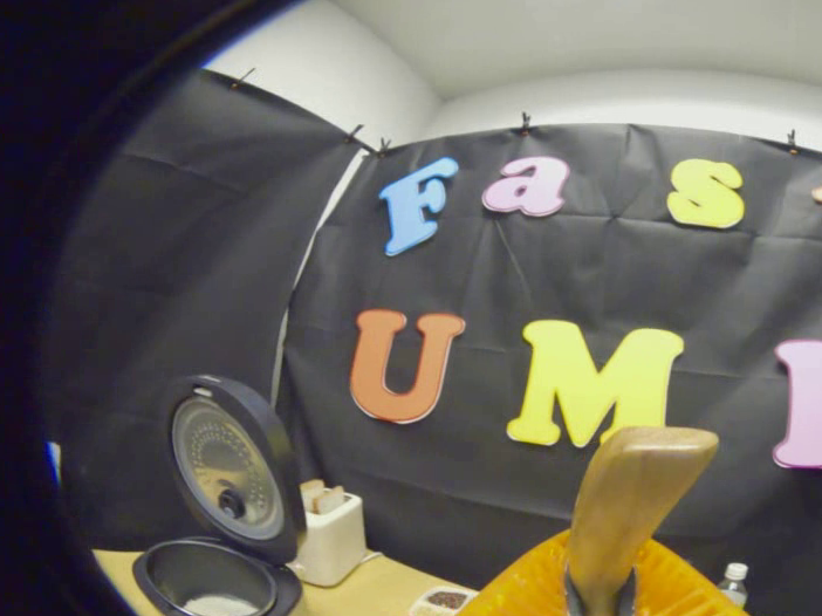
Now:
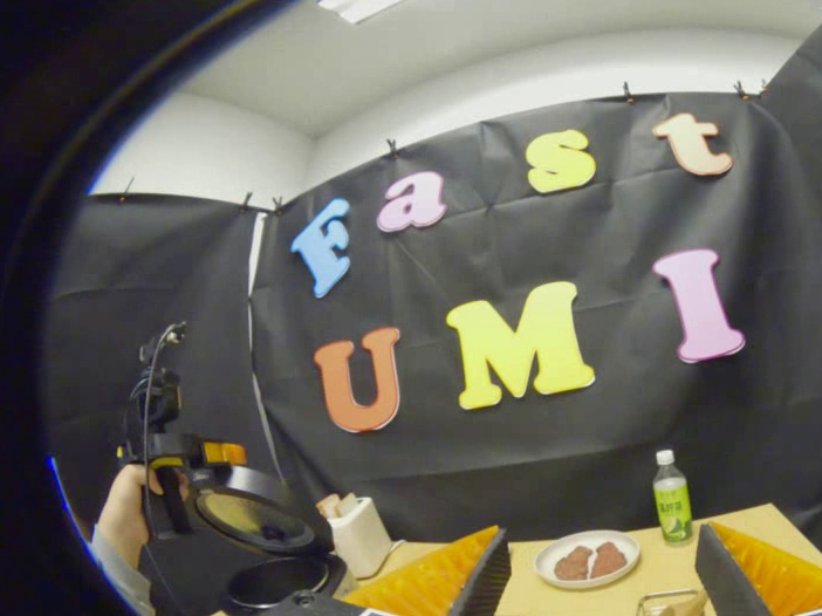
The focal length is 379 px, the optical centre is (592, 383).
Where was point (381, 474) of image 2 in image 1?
[385, 475]
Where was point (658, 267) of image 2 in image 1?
[781, 350]
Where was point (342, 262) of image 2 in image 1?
[428, 227]
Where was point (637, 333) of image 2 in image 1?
[736, 417]
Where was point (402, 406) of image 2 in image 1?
[437, 409]
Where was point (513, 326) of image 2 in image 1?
[598, 364]
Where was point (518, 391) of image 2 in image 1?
[579, 440]
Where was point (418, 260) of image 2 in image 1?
[514, 253]
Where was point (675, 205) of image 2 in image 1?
[815, 283]
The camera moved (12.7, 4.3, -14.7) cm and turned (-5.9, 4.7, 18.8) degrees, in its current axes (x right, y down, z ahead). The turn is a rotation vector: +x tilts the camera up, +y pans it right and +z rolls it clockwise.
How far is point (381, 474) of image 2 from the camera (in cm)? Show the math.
Match in image 1: (385, 475)
Lens distortion: too large to triangulate
Depth ≈ 96.2 cm
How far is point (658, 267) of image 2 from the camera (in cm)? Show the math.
Match in image 1: (781, 350)
Lens distortion: too large to triangulate
Depth ≈ 90.0 cm
